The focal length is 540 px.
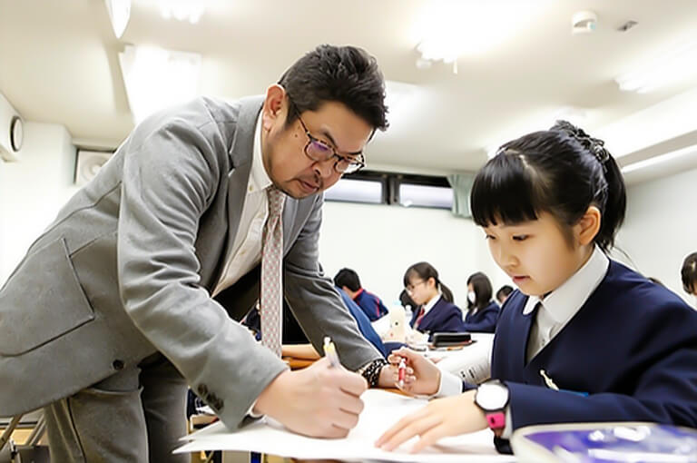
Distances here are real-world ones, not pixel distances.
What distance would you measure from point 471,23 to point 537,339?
300 centimetres

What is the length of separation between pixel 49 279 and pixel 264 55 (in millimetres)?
3495

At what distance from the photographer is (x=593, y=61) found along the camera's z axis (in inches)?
160

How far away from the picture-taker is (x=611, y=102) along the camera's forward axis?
192 inches

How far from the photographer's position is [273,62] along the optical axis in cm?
421

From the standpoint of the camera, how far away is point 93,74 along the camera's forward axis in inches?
173

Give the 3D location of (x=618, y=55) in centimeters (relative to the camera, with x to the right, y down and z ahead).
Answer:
(201, -131, 398)

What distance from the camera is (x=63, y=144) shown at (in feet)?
18.7

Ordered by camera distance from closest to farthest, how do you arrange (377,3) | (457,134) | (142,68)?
(377,3), (142,68), (457,134)

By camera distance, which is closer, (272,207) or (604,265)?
(604,265)

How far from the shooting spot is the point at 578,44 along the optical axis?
3.80 metres

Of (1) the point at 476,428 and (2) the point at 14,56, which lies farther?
(2) the point at 14,56

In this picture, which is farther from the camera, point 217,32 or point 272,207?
point 217,32

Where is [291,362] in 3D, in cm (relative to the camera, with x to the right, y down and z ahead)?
(-19, 43, 176)

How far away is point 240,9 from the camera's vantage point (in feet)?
11.1

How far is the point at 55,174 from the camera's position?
561 centimetres

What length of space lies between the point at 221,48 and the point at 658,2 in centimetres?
290

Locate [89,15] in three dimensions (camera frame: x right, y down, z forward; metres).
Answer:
(-1.70, -1.41, 3.51)

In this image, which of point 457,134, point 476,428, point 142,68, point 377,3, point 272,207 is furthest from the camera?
point 457,134

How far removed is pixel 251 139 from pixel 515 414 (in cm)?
64

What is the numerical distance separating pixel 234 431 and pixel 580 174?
2.17 ft

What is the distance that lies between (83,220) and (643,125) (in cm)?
543

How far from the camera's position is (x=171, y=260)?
2.36 feet
